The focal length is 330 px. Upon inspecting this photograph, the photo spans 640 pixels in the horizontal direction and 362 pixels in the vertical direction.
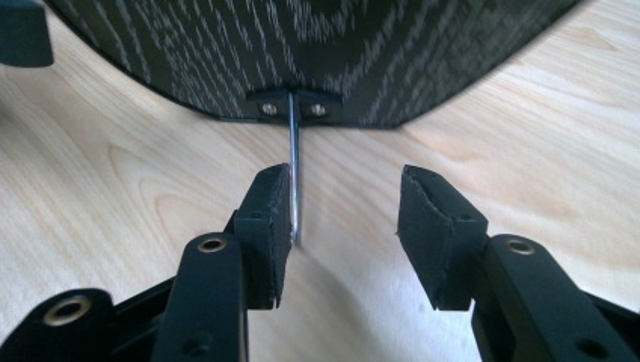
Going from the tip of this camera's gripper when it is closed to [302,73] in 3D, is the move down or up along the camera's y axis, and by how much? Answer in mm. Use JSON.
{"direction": "up", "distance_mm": 52}

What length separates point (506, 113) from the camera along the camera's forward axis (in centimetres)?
19.5

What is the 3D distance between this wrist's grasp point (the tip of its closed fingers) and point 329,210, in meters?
0.045

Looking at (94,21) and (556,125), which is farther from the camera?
(556,125)

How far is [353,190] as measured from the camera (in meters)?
0.163

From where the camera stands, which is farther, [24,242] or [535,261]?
[24,242]

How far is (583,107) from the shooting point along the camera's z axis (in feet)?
0.654

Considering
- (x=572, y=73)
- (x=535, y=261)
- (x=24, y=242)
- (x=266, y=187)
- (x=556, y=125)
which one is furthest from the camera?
(x=572, y=73)

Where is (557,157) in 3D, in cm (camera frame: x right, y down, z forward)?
(13.0, -1.3, 17.7)

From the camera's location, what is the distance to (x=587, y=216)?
0.157 meters

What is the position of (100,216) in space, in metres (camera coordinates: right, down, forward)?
(-0.102, 0.017, 0.152)

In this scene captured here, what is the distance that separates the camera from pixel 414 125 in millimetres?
187

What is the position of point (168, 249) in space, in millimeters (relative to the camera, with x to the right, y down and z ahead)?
(-66, 30, 144)

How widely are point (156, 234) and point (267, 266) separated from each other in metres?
0.097

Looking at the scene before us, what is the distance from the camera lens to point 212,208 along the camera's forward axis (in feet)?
0.509

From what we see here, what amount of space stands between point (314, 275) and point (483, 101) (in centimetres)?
14.9

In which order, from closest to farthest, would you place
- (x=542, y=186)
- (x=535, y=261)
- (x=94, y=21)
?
1. (x=535, y=261)
2. (x=94, y=21)
3. (x=542, y=186)

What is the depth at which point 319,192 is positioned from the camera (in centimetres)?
16.1

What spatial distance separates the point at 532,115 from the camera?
0.638ft

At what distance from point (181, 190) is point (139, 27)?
0.074 metres

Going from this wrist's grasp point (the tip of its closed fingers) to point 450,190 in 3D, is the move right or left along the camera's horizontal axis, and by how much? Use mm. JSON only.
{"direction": "right", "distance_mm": 26}

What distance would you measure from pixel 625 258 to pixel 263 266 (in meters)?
0.167

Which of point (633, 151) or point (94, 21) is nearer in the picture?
point (94, 21)

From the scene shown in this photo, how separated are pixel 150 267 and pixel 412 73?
137mm

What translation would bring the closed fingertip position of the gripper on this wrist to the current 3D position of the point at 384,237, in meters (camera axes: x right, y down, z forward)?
(0.021, 0.019, 0.037)

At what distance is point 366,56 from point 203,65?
0.068 meters

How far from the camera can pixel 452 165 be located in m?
0.173
